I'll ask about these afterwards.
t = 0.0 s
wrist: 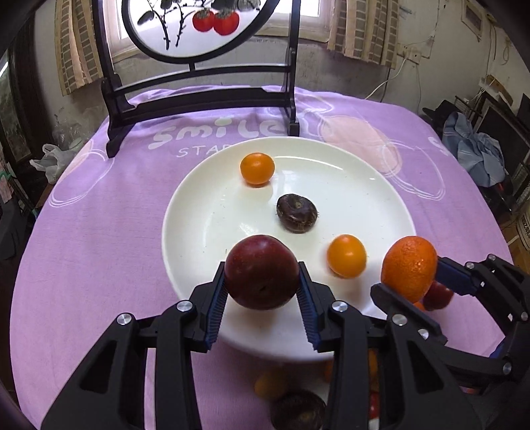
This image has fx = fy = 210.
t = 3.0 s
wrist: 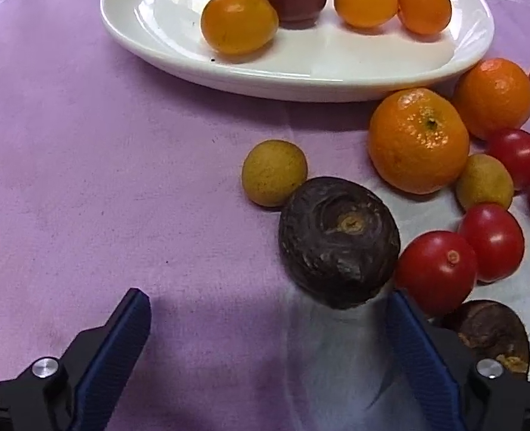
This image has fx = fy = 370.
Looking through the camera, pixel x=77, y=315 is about 12.3 cm away.
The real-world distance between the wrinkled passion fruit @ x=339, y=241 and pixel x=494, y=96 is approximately 10.9 cm.
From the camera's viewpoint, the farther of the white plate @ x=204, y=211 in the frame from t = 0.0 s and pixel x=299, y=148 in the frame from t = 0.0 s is pixel x=299, y=148 in the frame from t = 0.0 s.
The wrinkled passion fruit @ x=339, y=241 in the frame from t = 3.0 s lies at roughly 11.7 cm from the camera.
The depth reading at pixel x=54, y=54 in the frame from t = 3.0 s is 20.0 cm.
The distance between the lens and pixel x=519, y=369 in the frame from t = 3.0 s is 9.1 cm.
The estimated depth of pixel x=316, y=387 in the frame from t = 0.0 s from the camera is 12.0 cm.
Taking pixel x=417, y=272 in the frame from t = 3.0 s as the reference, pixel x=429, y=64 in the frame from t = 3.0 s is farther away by 7.1 cm.
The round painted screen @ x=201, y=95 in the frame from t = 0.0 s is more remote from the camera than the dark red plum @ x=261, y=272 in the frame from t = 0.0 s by 22.3 cm.
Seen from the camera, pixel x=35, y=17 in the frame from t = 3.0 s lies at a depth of 22.7 cm.
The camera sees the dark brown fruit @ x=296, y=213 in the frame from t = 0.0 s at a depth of 19.3 cm.
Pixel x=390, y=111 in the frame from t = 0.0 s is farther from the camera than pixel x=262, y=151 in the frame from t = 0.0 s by 15.6 cm.
